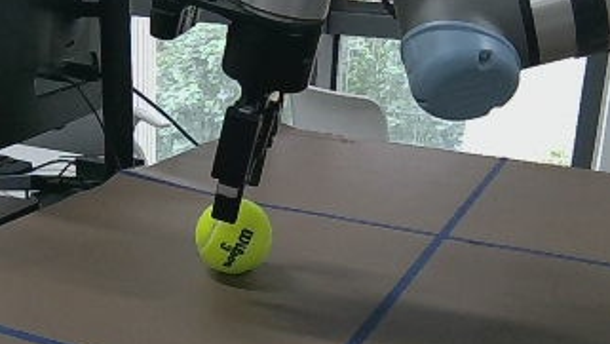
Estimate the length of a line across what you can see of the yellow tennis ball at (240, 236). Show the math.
Real size ≈ 6.5 cm
Edge pixels: (196, 236), (270, 236)
Size in pixels = 270 - 196 = 74 px
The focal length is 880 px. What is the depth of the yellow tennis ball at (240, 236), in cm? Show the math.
Distance = focal length × real size / size in pixels = 880 × 6.5 / 74 = 77.3 cm
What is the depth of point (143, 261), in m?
0.808
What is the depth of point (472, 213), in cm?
99.2
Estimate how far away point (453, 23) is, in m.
0.593
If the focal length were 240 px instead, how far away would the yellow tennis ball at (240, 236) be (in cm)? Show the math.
Distance = focal length × real size / size in pixels = 240 × 6.5 / 74 = 21.1 cm
